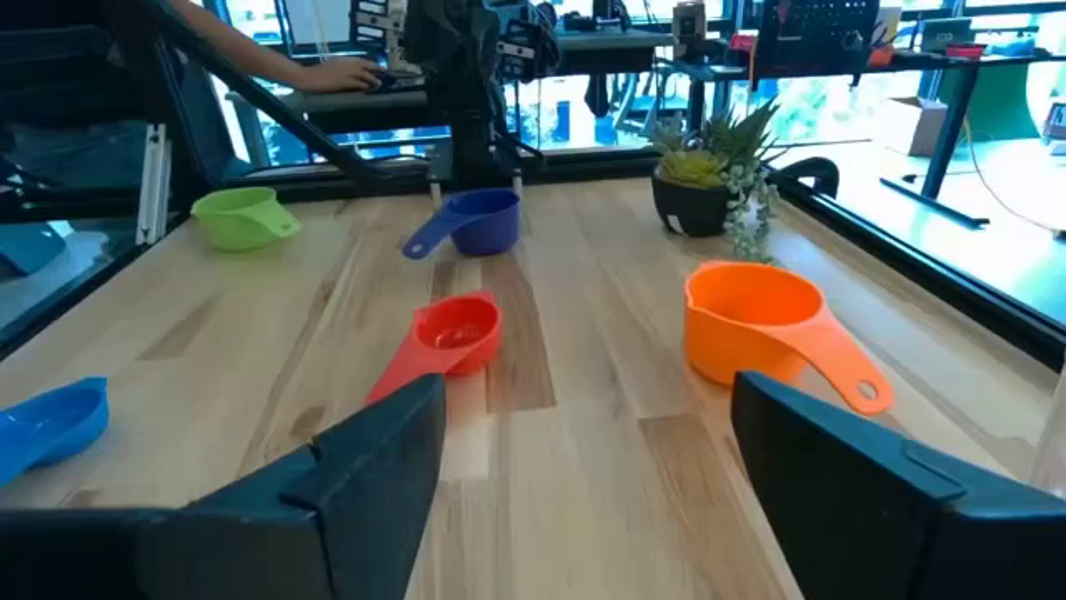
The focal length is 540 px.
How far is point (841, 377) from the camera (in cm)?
27.7
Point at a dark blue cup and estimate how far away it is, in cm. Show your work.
Location: (475, 217)
Edge pixels: (421, 228), (519, 219)
Apparent size = √((519 - 421)² + (228 - 219)²) = 98 px
Real size ≈ 9.4 cm
Distance from the camera = focal length · real size / apparent size = 540 · 9.4 / 98 = 51.8 cm
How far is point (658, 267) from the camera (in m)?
0.497
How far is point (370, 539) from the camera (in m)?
0.071
